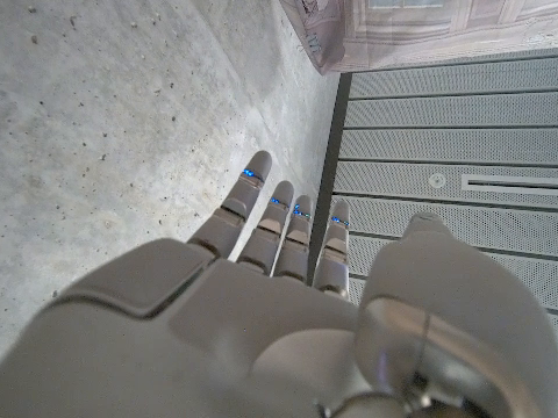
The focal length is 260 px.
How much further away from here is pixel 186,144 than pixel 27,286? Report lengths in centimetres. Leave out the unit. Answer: 21.1
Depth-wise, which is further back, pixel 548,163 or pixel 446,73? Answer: pixel 446,73
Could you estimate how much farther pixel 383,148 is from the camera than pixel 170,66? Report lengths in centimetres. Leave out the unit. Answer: 89.4
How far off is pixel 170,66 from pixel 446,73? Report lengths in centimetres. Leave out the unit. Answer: 155.1
